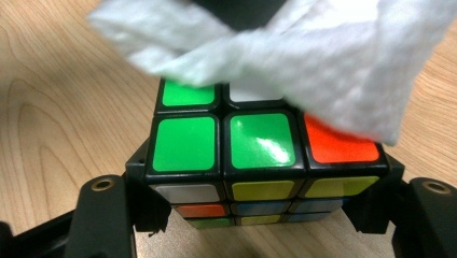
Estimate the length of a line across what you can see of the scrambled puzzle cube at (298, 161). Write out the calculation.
True span ≈ 6.0 cm
Edges: (144, 150), (389, 168)
Apparent span = √((389 − 144)² + (168 − 150)²) = 246 px
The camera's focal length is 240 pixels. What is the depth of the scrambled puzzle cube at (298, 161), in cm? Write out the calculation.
Distance = focal length × true span / apparent span = 240 × 6.0 / 246 = 5.9 cm
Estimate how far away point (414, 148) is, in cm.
11.1
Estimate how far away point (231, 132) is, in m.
0.06
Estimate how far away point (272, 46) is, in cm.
5.5
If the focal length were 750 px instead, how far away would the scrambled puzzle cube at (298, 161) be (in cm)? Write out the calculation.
Distance = focal length × true span / apparent span = 750 × 6.0 / 246 = 18.3 cm
